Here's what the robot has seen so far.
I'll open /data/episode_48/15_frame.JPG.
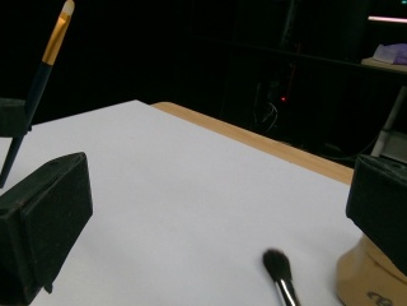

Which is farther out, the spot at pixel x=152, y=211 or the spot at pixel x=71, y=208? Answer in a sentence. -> The spot at pixel x=152, y=211, it's more distant.
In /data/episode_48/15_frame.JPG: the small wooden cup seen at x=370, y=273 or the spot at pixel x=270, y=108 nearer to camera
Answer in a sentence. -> Pretty sure it's the small wooden cup seen at x=370, y=273.
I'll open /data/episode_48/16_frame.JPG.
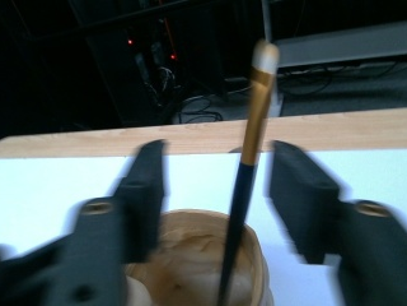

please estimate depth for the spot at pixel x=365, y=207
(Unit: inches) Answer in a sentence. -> Its depth is about 2.9 inches.
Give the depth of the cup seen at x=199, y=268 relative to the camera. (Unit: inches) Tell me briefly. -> 6.7 inches or so.
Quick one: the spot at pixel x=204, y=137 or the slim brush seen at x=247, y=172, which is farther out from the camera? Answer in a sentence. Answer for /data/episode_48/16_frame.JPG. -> The spot at pixel x=204, y=137 sits farther back.
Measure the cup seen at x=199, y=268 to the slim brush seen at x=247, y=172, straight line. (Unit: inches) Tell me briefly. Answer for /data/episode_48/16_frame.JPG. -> Around 3.9 inches, point to point.
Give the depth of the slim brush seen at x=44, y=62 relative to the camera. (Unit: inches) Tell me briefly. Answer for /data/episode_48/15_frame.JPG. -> Around 7.2 inches.
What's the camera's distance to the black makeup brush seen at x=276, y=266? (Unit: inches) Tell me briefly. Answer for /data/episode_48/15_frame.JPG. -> 9.9 inches.
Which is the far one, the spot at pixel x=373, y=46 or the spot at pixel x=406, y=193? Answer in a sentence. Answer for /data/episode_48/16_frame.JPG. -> The spot at pixel x=373, y=46 is further.
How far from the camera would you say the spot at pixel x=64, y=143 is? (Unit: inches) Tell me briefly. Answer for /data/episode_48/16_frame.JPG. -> Close to 18.9 inches.
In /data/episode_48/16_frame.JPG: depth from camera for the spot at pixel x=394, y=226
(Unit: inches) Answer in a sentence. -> It's roughly 2.6 inches from the lens.
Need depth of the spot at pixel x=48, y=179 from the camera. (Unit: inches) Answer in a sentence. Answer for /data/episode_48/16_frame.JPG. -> That's 14.3 inches.
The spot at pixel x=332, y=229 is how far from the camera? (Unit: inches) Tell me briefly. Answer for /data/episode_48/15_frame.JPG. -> 12.7 inches from the camera.
